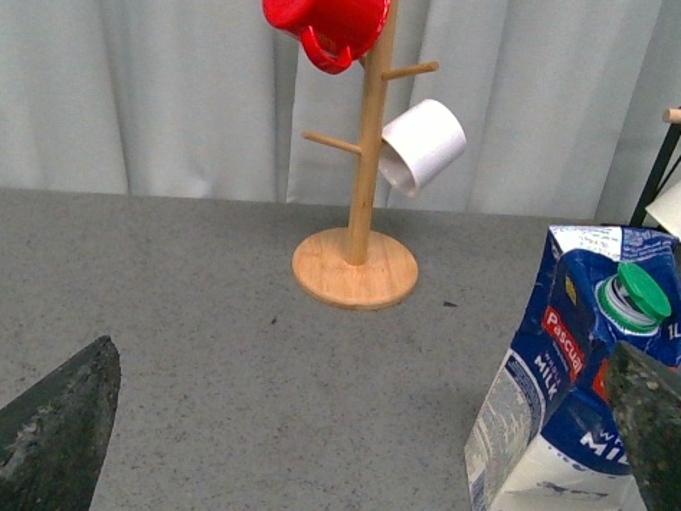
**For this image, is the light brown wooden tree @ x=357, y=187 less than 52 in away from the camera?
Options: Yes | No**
Yes

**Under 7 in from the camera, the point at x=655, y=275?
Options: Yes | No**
No

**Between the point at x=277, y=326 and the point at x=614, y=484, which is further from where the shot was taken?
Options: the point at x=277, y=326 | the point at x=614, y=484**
the point at x=277, y=326

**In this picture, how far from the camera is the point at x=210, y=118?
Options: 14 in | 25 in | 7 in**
25 in

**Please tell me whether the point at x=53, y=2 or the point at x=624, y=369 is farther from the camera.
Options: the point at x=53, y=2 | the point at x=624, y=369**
the point at x=53, y=2

